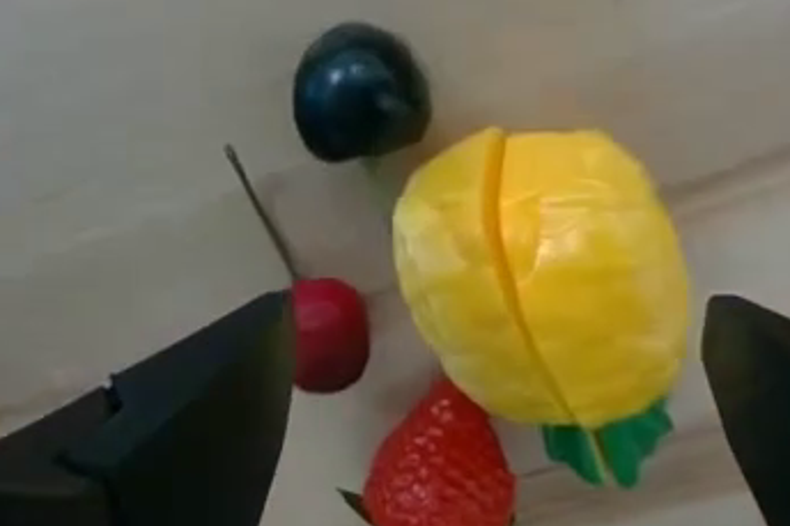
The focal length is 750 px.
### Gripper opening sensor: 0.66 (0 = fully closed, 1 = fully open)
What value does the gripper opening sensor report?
The gripper opening sensor reports 0.66.

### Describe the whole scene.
Several artificial-looking fruits lie on a pale surface with faint streaks. There is a yellow one with green leaves, a strawberry, a cherry with a long stem and a dark, shiny round one. Two black gripper fingers reach in from the left and right sides.

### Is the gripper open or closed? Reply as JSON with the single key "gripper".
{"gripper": "open"}

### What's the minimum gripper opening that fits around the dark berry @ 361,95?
Best guess: 0.024m.

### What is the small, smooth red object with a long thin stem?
A cherry, probably a toy

